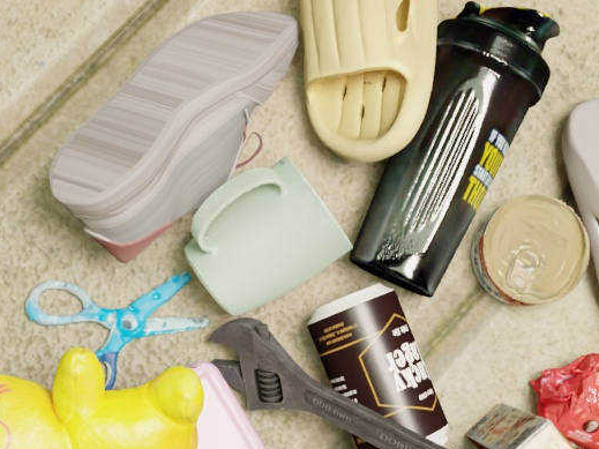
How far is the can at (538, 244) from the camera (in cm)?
83.4
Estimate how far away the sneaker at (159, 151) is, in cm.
77.7
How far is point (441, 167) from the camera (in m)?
0.754
